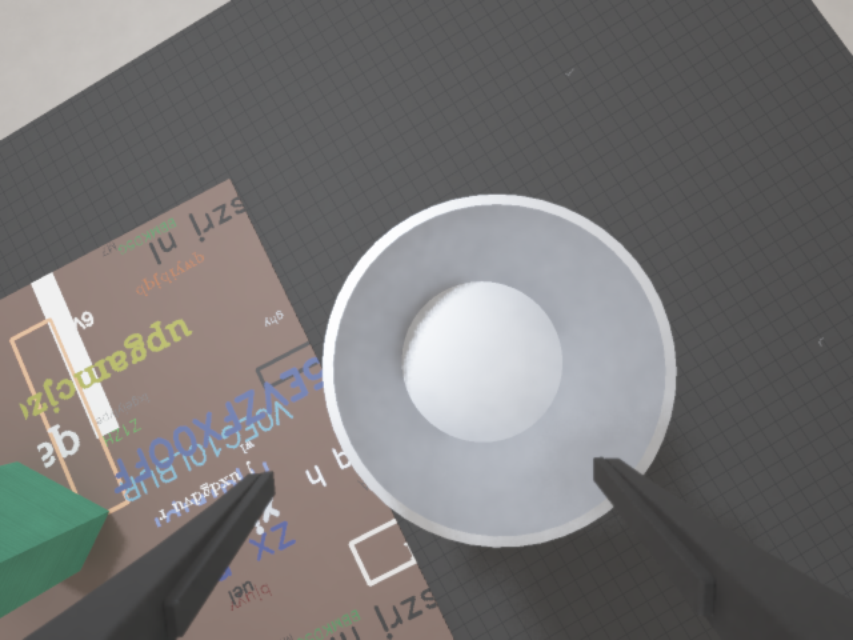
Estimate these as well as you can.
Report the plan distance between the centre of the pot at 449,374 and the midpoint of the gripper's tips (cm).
3
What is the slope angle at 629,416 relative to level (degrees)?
80
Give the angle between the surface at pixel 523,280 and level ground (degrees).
70
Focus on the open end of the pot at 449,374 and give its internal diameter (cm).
13
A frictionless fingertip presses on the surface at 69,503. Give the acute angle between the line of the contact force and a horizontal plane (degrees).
0
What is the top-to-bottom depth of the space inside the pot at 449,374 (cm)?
8
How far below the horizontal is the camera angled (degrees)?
85
